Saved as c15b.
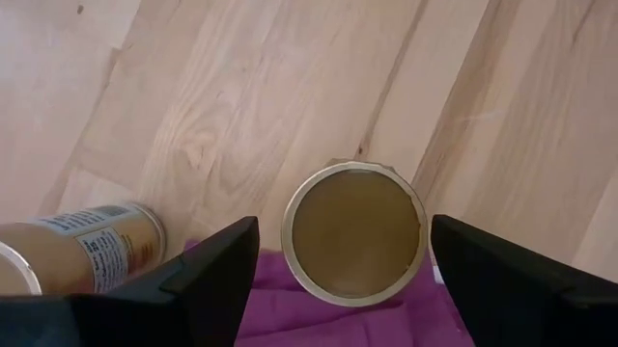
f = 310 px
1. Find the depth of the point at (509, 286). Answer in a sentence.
Looking through the camera, the point at (509, 286) is about 6.8 centimeters away.
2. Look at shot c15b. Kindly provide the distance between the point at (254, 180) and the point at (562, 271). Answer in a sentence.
The distance from the point at (254, 180) to the point at (562, 271) is 19.3 centimeters.
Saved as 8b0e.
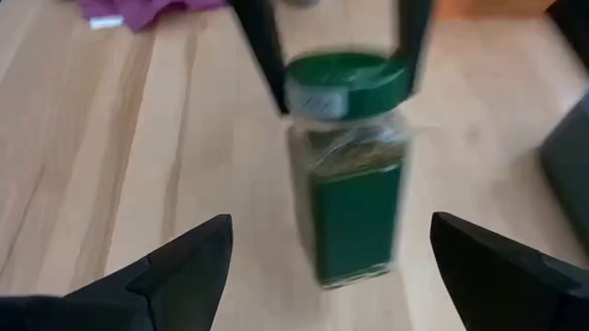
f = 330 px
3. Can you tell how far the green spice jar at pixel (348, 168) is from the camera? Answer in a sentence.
In camera coordinates, the green spice jar at pixel (348, 168) has a depth of 11.7 centimeters.
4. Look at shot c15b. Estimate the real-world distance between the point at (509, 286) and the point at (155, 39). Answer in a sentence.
Going straight from the point at (509, 286) to the point at (155, 39) covers 25.4 centimeters.
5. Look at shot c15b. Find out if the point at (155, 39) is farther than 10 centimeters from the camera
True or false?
True.
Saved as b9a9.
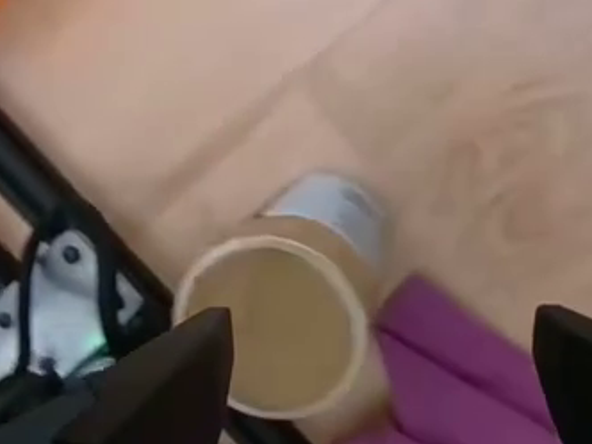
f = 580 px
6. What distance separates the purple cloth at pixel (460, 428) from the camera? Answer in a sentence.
The range from the camera to the purple cloth at pixel (460, 428) is 26.1 centimeters.
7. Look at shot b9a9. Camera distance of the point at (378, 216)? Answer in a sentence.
From the look of it, the point at (378, 216) is 25.7 centimeters from the camera.
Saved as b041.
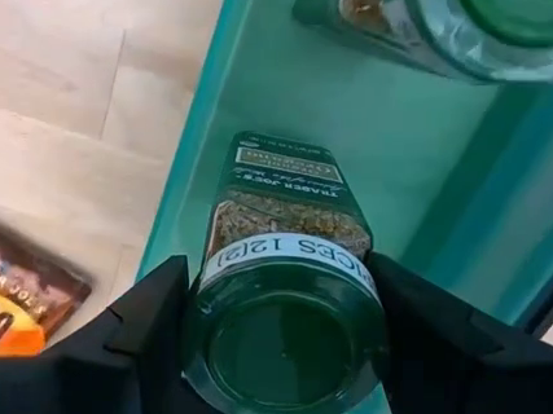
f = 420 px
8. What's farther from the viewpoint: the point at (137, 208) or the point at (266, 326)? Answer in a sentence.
Between the point at (137, 208) and the point at (266, 326), the more distant from the lens is the point at (137, 208).
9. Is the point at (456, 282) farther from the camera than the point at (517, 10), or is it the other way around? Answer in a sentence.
As for the point at (456, 282) and the point at (517, 10), the farther away is the point at (456, 282).
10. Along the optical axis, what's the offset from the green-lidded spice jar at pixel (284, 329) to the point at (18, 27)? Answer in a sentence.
The point at (18, 27) sits deeper in the scene than the green-lidded spice jar at pixel (284, 329), by 6.9 centimeters.
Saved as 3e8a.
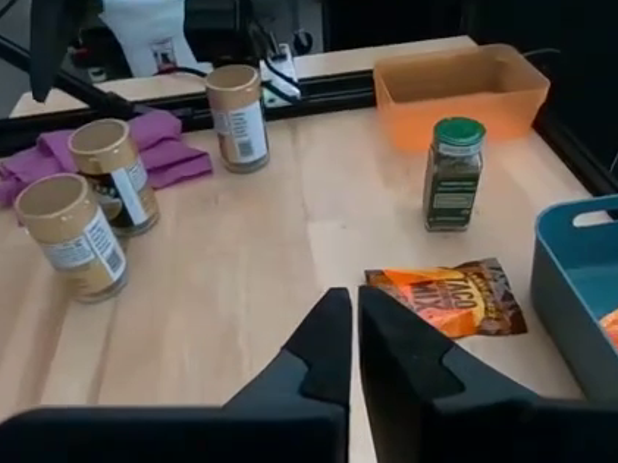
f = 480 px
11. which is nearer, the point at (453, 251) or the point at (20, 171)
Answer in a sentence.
Of the point at (453, 251) and the point at (20, 171), nearest the camera position is the point at (453, 251).
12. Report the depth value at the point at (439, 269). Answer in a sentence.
The photo places the point at (439, 269) at a depth of 43.0 centimeters.
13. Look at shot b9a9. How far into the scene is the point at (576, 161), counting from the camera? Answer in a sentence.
Relative to the camera, the point at (576, 161) sits at a depth of 24.4 centimeters.
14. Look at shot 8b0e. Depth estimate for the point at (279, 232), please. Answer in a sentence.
The point at (279, 232) sits 27.7 centimeters from the camera.
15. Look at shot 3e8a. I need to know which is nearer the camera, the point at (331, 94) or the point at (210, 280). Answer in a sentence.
The point at (331, 94) and the point at (210, 280) differ in depth, and the closer of them is the point at (210, 280).
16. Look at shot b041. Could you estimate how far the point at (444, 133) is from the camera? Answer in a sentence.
The point at (444, 133) sits 18.7 centimeters from the camera.
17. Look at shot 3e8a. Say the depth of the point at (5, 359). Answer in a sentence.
From the lens, the point at (5, 359) is about 40.1 centimeters away.
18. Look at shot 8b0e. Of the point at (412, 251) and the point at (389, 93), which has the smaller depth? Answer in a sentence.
Of the point at (389, 93) and the point at (412, 251), the one nearer the lens is the point at (389, 93).
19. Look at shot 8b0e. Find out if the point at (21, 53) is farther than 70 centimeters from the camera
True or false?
False.
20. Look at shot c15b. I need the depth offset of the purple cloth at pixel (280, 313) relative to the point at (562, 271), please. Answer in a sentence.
Behind the point at (562, 271), at a greater camera distance, sits the purple cloth at pixel (280, 313), by 14.5 centimeters.
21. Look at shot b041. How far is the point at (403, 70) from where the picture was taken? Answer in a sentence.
The depth at the point at (403, 70) is 17.4 centimeters.
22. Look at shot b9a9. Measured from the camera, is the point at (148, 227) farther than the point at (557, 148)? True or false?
True.
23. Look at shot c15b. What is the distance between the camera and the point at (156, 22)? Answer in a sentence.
From where the picture was taken, the point at (156, 22) is about 22.5 centimeters away.
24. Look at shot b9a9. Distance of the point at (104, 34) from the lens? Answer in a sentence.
The z-distance from the camera to the point at (104, 34) is 27.2 centimeters.
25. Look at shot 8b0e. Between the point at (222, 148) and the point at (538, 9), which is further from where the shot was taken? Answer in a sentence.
Seen from the camera, of the point at (538, 9) and the point at (222, 148) the further one is the point at (538, 9).
